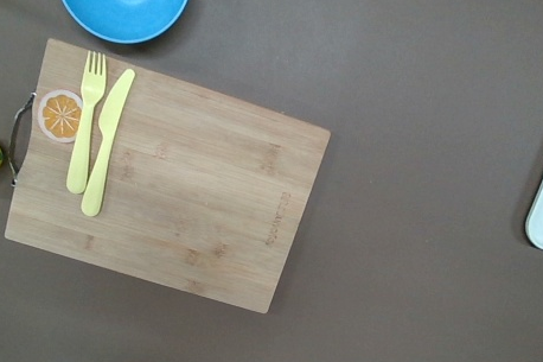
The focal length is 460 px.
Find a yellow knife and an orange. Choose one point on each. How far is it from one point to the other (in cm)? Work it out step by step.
Yellow knife: pixel (109, 118), depth ≈ 50.9 cm
Orange: pixel (59, 112), depth ≈ 50.5 cm
Offset in the image plane ≈ 5.4 cm
Depth offset = 50.9 − 50.5 = 0.4 cm
Total distance = √(offset in the image plane² + depth offset²) = √(5.4² + 0.4²) = 5.4 cm
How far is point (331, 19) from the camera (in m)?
0.511
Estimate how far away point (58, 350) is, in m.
0.577
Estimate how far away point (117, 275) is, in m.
0.560
